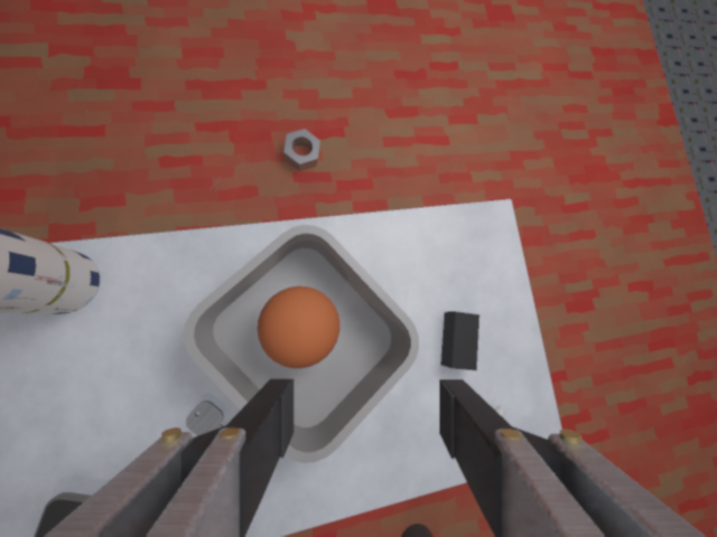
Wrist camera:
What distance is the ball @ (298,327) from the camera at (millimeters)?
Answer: 237 millimeters
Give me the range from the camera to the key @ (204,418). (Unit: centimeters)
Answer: 28 centimeters
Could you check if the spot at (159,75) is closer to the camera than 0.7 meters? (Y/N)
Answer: Y
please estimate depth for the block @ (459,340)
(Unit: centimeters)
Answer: 31 centimeters
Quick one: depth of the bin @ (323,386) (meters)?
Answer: 0.30 meters
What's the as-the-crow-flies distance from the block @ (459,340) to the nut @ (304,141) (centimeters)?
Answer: 25 centimeters
